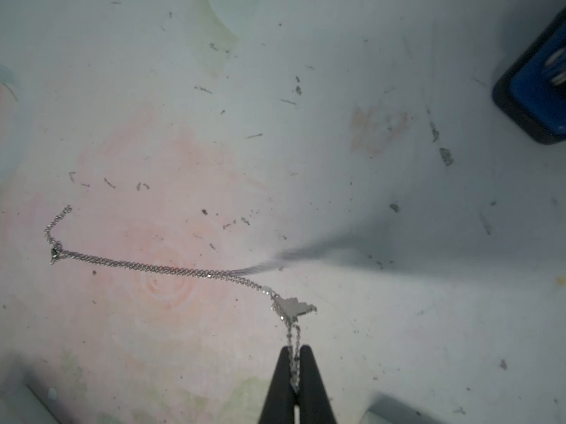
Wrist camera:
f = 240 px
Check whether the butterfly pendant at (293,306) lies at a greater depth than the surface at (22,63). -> Nope.
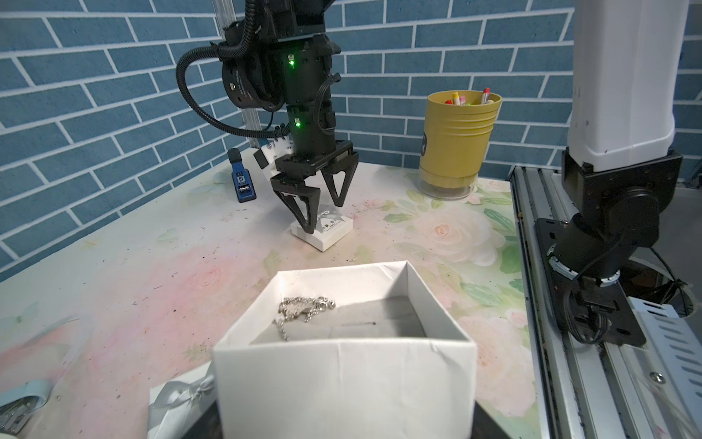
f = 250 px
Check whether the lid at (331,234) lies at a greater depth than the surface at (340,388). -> Yep.
